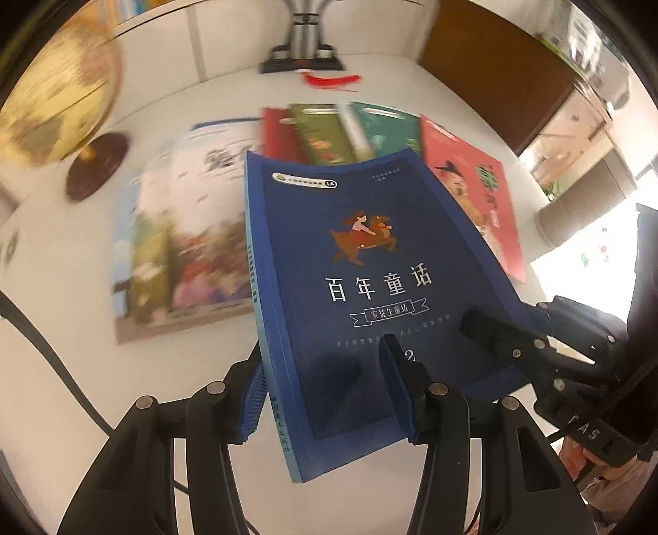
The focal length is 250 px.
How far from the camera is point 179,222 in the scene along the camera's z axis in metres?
0.206

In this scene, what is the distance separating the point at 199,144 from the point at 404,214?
9.55 inches

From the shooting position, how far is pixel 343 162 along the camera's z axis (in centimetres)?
24.5

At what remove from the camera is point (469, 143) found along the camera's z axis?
1.072ft

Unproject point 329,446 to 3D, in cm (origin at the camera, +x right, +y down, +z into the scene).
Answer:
(0.1, 8.7, 10.3)

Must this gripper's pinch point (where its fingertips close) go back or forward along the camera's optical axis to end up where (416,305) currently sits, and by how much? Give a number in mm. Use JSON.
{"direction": "forward", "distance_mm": 28}

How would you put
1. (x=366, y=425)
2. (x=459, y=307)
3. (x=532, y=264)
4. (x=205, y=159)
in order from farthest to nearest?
(x=532, y=264) > (x=205, y=159) > (x=459, y=307) > (x=366, y=425)

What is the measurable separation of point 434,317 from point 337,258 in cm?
7.5

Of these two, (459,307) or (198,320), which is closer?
(459,307)

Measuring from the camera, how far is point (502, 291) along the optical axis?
0.476ft

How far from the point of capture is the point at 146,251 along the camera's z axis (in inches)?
8.03

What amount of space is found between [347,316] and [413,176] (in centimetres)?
14.8

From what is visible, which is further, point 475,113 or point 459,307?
point 475,113

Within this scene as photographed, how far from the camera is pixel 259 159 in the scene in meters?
0.195

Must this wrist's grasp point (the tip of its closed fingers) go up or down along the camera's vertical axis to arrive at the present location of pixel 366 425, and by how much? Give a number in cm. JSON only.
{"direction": "down", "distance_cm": 4.6}

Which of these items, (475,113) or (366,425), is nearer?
(366,425)

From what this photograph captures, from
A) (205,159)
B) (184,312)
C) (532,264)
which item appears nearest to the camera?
(184,312)

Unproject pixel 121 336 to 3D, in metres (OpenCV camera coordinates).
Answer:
(-0.205, 0.064, 0.181)

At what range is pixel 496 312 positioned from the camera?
0.139 m

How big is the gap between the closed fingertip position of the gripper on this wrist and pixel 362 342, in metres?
0.024

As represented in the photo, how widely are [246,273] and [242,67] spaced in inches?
16.98

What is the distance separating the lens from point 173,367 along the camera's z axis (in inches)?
7.35

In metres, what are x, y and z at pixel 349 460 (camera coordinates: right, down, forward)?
(0.011, 0.095, 0.101)

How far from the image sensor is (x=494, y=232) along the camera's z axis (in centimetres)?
25.5

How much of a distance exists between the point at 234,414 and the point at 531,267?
1.261ft

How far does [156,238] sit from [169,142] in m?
0.167

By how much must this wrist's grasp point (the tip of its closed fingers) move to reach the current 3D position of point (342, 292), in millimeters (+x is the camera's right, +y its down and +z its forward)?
(9, -22, 26)
